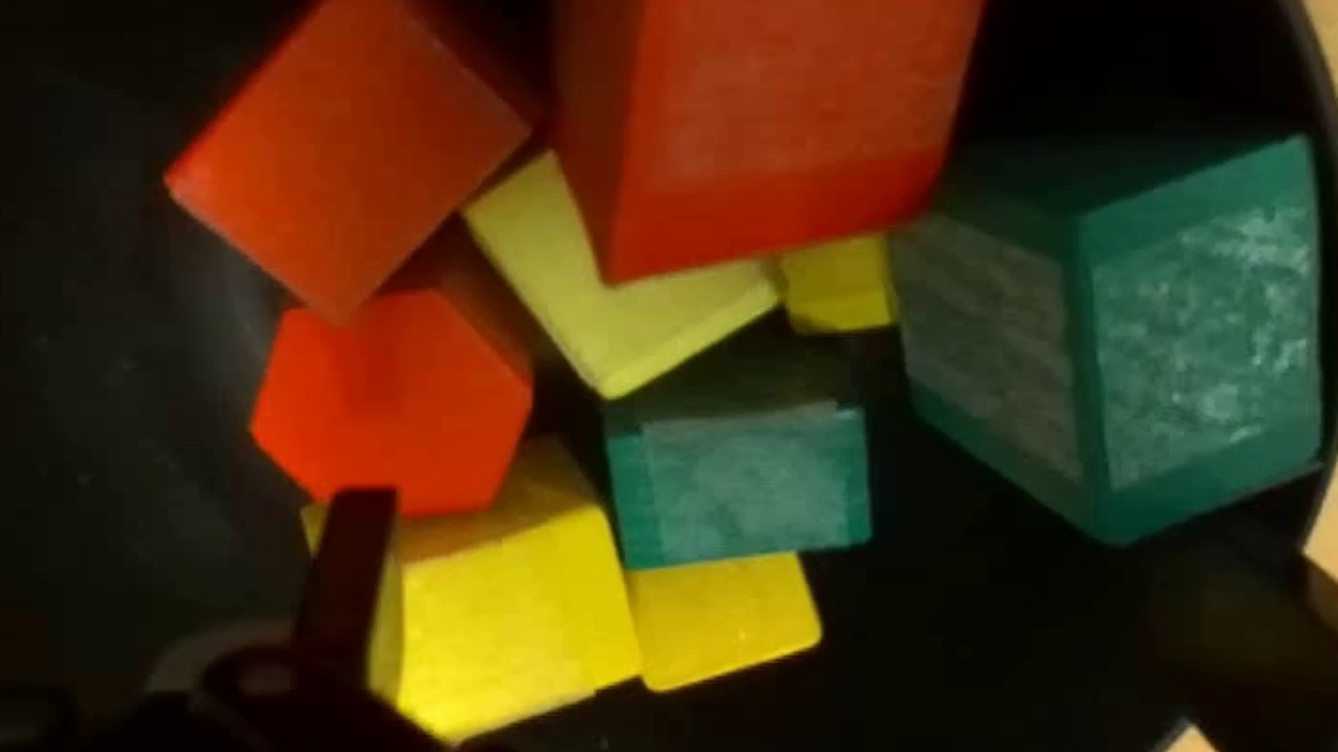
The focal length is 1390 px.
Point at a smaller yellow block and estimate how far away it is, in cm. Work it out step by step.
Location: (728, 622)
Edges: (636, 633), (814, 604)
Apparent span = √((814 − 636)² + (633 − 604)²) = 180 px
Actual span ≈ 2.6 cm
Distance from the camera = focal length × actual span ÷ apparent span = 1390 × 2.6 ÷ 180 = 20.1 cm
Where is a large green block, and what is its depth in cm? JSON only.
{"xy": [1121, 322], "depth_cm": 13.8}
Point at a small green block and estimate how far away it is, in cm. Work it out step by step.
Location: (751, 482)
Edges: (605, 457), (867, 426)
Apparent span = √((867 − 605)² + (457 − 426)²) = 264 px
Actual span ≈ 3.5 cm
Distance from the camera = focal length × actual span ÷ apparent span = 1390 × 3.5 ÷ 264 = 18.4 cm
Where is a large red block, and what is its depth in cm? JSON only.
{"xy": [808, 40], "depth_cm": 13.7}
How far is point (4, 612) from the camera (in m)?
0.184
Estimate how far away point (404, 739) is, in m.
0.105
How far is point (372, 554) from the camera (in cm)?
13.8
